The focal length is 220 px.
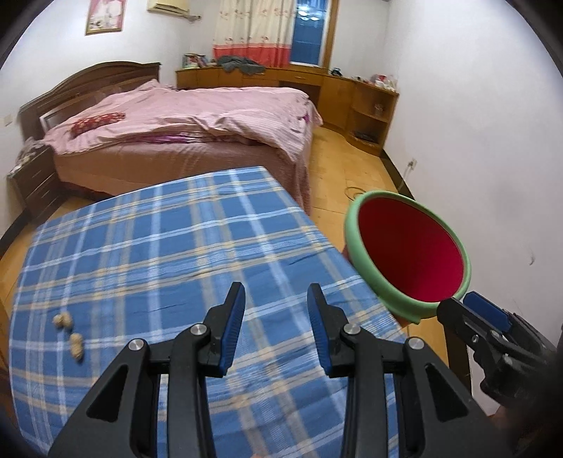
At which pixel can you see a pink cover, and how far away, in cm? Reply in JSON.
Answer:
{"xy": [183, 123], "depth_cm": 80.9}

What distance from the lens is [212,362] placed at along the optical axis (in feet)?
0.211

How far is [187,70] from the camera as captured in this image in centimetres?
245.7

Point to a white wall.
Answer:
(475,141)

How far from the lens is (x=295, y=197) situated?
0.865 metres

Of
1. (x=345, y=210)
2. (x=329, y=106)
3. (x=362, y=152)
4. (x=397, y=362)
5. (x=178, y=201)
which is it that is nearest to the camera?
(x=397, y=362)

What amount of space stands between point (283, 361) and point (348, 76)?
11.633 ft

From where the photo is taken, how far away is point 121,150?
2.719 feet

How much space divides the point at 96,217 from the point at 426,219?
25.15 inches

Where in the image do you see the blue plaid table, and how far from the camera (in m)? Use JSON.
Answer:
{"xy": [158, 247], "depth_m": 0.266}

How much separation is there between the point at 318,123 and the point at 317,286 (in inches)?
94.94

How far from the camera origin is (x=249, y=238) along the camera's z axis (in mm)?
295

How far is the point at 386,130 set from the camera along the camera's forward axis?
1.988m

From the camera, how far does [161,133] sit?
822 millimetres

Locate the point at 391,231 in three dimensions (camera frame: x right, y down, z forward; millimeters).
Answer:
(240, -4, 416)

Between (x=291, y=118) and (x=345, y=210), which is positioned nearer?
(x=291, y=118)

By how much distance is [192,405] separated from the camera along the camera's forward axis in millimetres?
42

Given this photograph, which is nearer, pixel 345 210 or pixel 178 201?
pixel 178 201

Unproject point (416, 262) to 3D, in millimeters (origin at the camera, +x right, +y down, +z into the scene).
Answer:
(308, 67, 410)

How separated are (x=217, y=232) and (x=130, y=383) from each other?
26.1 centimetres
